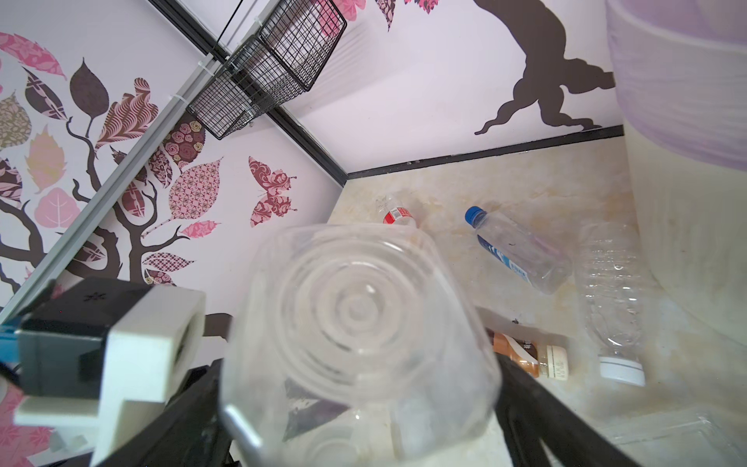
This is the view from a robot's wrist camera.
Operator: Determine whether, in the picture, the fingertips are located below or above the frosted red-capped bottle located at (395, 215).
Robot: Below
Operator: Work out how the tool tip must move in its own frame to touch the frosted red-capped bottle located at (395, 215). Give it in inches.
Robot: Right: 2.3 in / down: 5.2 in / forward: 16.6 in
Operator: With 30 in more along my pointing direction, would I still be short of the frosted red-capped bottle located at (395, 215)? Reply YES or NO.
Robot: NO
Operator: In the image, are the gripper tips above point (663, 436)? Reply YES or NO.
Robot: YES
